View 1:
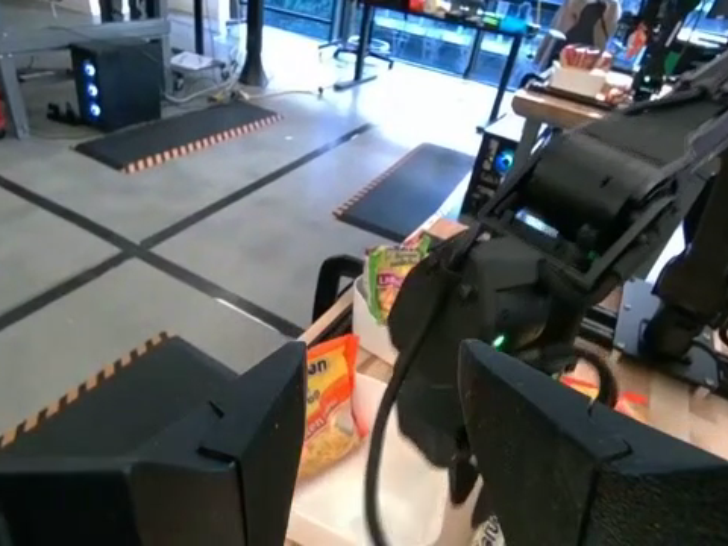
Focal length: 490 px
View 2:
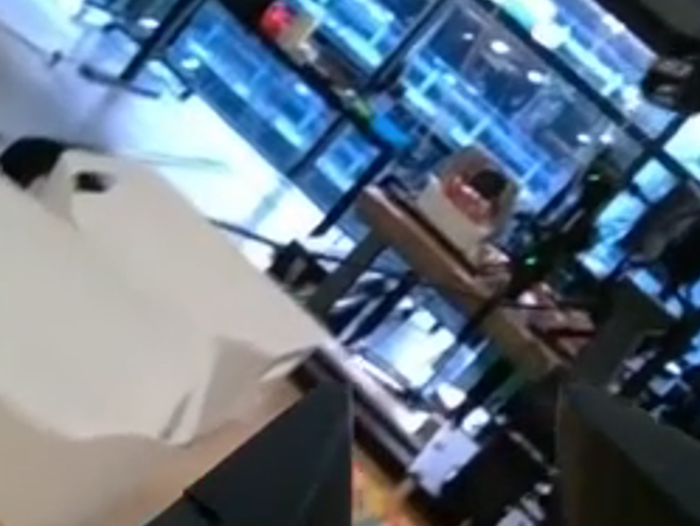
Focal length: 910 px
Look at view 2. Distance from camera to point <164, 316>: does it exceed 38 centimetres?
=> yep
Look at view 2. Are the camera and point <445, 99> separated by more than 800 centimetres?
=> nope
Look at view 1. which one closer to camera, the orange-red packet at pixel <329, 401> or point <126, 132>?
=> the orange-red packet at pixel <329, 401>
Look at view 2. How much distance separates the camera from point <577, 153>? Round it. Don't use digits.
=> four hundred twenty-four centimetres
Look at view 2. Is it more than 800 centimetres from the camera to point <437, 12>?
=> nope
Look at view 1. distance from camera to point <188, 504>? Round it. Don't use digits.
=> four centimetres
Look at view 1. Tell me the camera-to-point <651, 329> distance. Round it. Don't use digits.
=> sixty-seven centimetres
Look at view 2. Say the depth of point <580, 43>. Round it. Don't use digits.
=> four hundred twenty-three centimetres
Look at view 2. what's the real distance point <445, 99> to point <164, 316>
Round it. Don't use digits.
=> three hundred ninety-five centimetres
